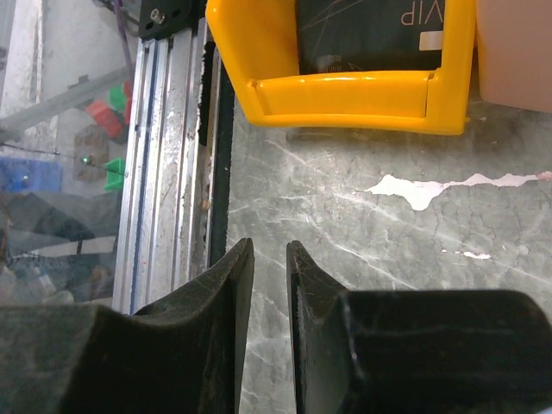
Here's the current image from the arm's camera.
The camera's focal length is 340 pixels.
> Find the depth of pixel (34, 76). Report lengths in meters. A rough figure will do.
0.47 m
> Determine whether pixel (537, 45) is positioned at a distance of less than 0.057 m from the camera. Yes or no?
no
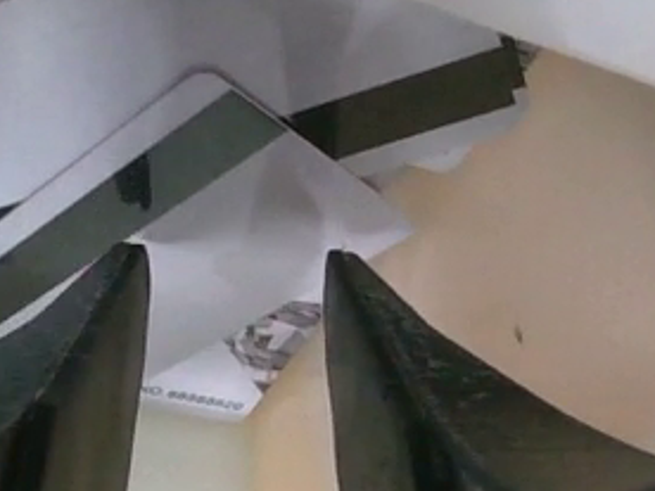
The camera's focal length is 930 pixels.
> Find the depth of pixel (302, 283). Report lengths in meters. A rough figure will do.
0.17 m
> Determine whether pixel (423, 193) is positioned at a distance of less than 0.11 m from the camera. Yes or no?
no
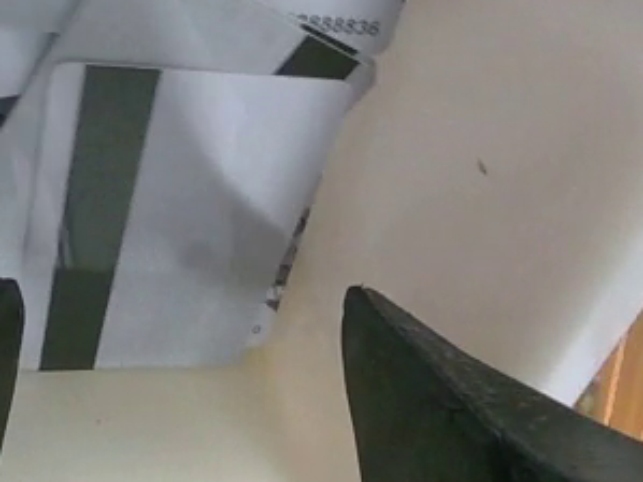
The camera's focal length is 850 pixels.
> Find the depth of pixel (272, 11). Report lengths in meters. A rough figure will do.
0.15 m
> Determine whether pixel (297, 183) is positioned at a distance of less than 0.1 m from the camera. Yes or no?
no
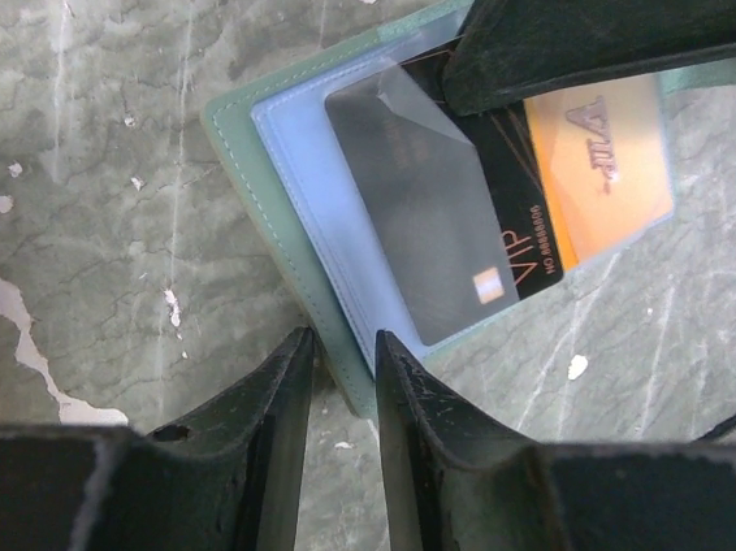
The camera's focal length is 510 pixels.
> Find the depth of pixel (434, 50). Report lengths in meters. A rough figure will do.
0.14 m
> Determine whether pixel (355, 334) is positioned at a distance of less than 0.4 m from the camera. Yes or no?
yes
